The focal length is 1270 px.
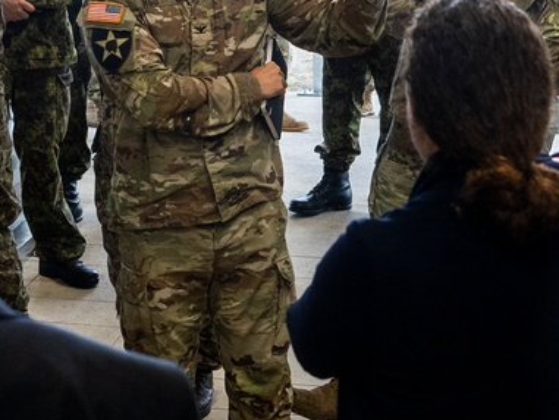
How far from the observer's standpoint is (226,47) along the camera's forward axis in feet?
10.7

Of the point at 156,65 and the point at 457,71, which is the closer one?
the point at 457,71

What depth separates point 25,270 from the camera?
5.28 m

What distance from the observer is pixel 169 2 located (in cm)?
323

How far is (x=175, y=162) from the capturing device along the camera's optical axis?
10.8ft

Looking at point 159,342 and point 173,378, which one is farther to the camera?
point 159,342

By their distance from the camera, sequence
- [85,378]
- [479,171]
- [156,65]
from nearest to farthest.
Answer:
[85,378] < [479,171] < [156,65]

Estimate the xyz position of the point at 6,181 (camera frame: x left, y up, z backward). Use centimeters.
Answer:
(98, 10, -451)

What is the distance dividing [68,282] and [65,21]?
1.05 meters

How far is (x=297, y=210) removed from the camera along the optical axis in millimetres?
5800

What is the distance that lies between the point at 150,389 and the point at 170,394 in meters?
0.02

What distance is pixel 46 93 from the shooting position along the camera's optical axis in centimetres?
509

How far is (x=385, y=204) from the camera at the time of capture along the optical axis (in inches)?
160

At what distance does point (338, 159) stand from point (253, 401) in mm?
2590

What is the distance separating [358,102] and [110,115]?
7.95 feet

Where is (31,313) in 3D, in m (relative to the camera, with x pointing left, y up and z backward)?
(0.94, -0.39, -4.80)

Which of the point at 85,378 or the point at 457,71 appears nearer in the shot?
the point at 85,378

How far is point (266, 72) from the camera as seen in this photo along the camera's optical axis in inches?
128

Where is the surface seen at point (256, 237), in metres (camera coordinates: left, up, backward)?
(0.06, -0.07, -3.36)

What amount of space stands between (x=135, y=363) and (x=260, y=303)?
2.11 m

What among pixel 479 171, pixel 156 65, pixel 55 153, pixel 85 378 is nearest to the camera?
pixel 85 378

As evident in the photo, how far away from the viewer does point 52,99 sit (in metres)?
5.10

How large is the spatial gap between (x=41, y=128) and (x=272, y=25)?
6.47 feet
